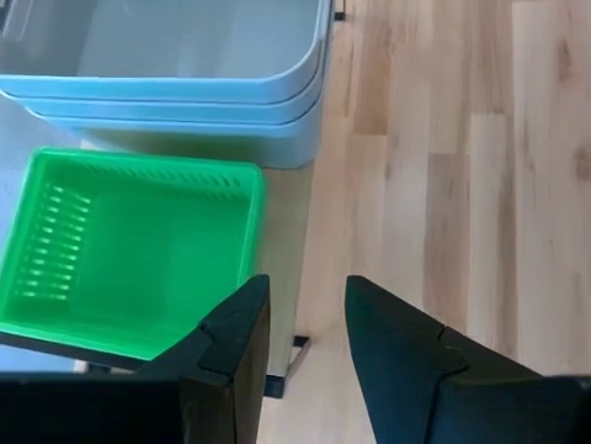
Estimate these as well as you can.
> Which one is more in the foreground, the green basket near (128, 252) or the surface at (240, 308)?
The surface at (240, 308)
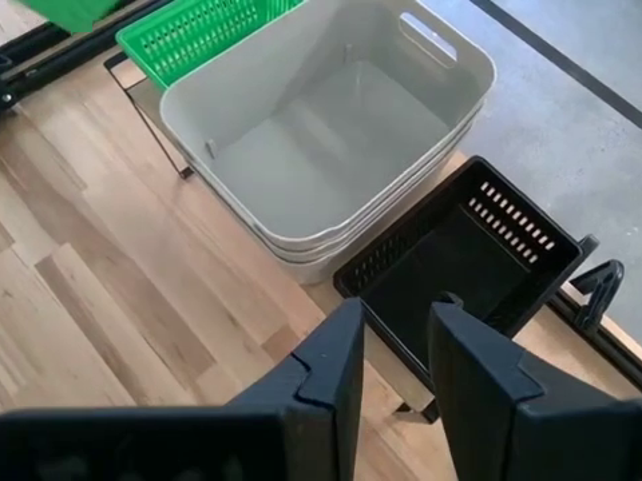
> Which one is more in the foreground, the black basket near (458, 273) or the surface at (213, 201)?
The black basket near (458, 273)
